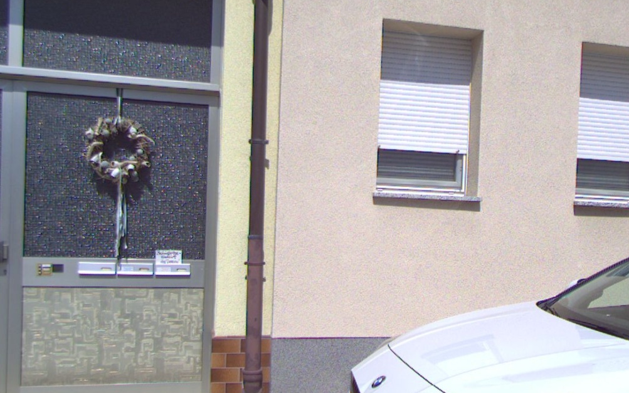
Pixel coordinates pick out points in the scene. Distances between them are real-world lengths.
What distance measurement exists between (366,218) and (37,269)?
2438 mm

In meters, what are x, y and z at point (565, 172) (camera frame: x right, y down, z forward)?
(2.07, -0.19, 4.97)

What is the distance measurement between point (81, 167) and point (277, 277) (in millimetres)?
1622

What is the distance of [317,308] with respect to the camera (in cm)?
458

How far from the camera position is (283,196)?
4.57m

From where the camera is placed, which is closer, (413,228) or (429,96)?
(413,228)

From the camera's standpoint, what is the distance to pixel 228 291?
15.0ft

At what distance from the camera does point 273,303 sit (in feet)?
14.9

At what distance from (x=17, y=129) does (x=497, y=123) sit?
141 inches

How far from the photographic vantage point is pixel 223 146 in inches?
181

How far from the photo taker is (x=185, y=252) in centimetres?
478

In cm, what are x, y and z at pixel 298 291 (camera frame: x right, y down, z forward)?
(-12, 68, 455)

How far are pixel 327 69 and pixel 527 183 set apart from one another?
183 cm

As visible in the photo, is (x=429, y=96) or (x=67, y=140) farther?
(x=429, y=96)

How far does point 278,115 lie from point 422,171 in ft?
4.35

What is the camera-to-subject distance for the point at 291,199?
4.57m

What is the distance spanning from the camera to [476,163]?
4817mm

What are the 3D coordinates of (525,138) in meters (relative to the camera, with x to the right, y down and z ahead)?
(1.70, -0.45, 4.91)

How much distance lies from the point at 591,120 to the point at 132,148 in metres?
3.83

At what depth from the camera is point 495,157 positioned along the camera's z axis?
4.87m

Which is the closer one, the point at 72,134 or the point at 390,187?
the point at 72,134
